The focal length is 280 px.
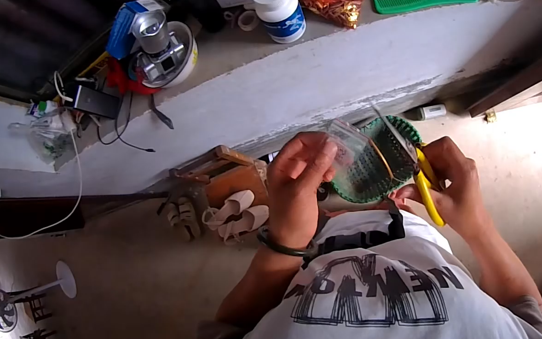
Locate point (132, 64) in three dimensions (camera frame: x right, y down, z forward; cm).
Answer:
(-30.0, -20.9, 51.3)

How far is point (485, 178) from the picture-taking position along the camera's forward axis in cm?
117.5

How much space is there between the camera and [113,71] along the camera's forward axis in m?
0.574

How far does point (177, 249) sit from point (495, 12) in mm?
1936

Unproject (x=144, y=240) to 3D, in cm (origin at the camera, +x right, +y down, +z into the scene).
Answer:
(-91.5, 49.4, 182.8)

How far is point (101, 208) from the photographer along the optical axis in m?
1.924

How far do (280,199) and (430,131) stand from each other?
1.276 m

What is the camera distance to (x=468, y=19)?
421 mm

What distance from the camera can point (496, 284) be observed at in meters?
0.274

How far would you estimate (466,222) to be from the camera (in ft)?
0.862

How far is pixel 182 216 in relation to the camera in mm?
1655

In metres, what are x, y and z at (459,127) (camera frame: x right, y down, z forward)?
(0.948, -0.214, 1.200)

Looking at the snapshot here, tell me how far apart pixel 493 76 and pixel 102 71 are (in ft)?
4.701

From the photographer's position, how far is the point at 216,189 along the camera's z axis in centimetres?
129.5

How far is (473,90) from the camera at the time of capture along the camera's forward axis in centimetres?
104.0

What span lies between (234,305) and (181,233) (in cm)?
144.8
